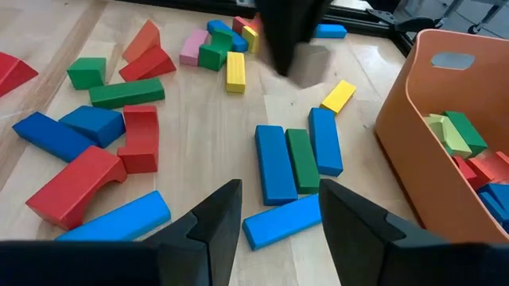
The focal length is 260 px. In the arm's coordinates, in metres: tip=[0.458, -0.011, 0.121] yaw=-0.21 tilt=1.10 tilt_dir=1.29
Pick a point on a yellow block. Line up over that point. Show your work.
Yellow block: pixel (339, 94)
Spot straight below the gripper: (248, 272)
Offset right in the picture ≈ 0.115 m
Offset up in the picture ≈ 0.221 m
Picture right, in the arm's axes = (cos(yaw), sin(yaw)) = (cos(-0.21), sin(-0.21)) = (0.978, -0.208)
Picture up, in the arm's axes = (-sin(yaw), cos(yaw)) = (0.208, 0.978)
Move = offset right · picture right + offset up · picture up = 0.115 · (0.978, -0.208) + 0.221 · (0.208, 0.978) = (0.158, 0.192) m
Target = tip + move = (0.458, -0.011) + (0.158, 0.192) = (0.616, 0.181) m
Distance to move = √(0.158² + 0.192²) = 0.249 m
Lined up already (within 0.02 m)? 0.249 ≥ 0.02, so no
